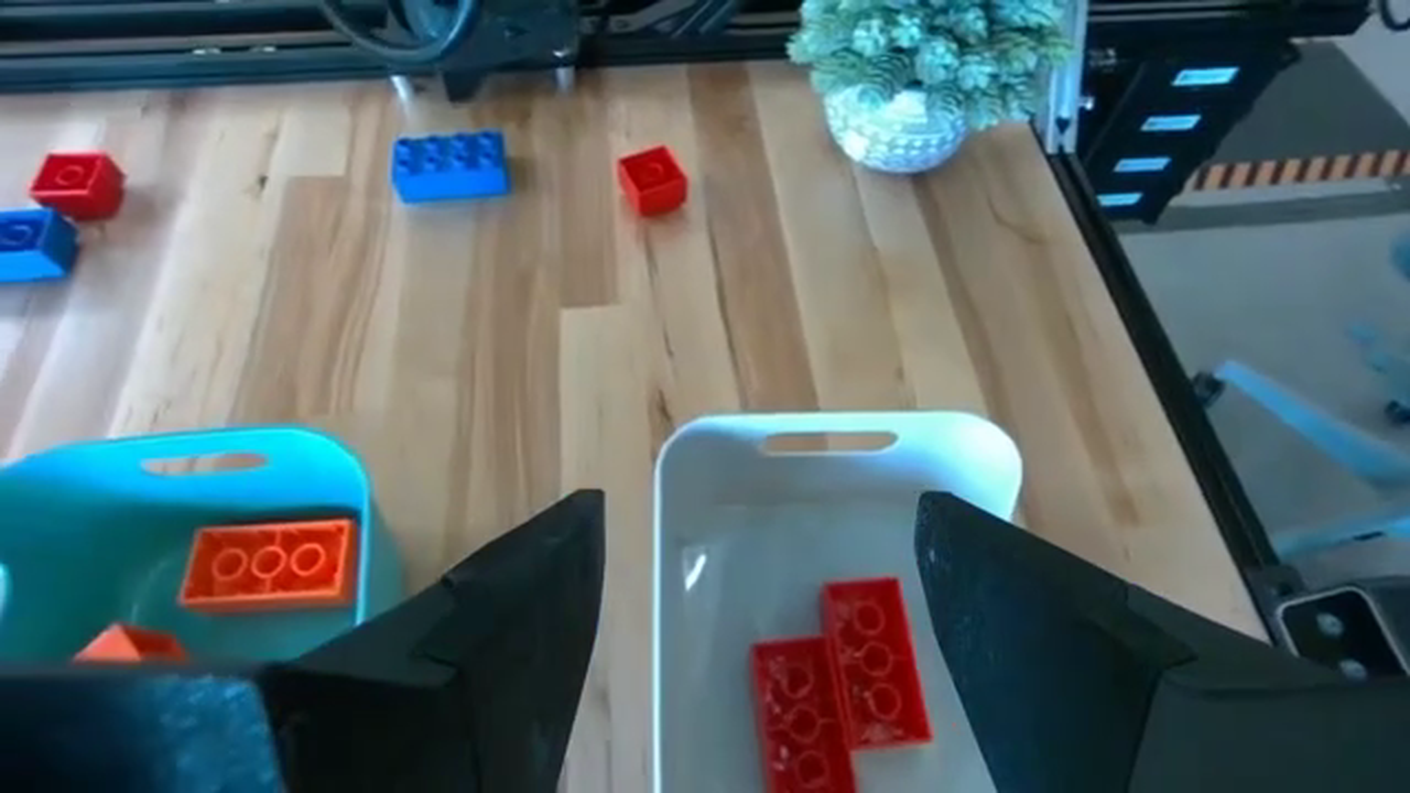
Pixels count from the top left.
Does the width of the blue block at column 448, row 166 exceed 0.02 m?

Yep.

Need to know how long the blue block at column 448, row 166 is before moving on. Reply in plain English.

Taking its longest dimension, the blue block at column 448, row 166 measures about 0.07 m.

Which one is closer up, the blue block at column 448, row 166 or the orange block at column 261, row 565? Reply in plain English.

For the blue block at column 448, row 166 versus the orange block at column 261, row 565, closer to the camera is the orange block.

